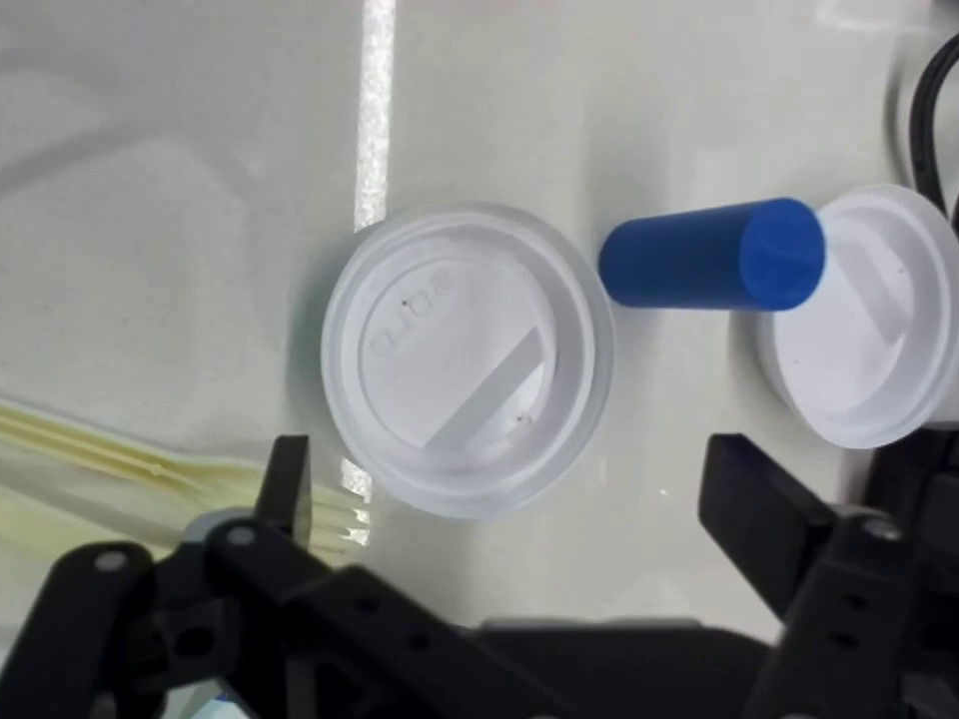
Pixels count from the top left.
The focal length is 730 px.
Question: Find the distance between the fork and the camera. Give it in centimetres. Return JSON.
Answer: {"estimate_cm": 20.0}

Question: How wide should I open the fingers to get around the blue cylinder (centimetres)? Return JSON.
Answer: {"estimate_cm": 2.8}

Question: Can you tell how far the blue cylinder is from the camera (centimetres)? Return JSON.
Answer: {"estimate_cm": 19.9}

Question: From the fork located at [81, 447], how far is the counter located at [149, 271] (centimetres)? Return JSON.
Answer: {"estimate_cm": 5.2}

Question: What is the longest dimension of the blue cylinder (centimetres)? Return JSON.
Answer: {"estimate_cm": 6.5}

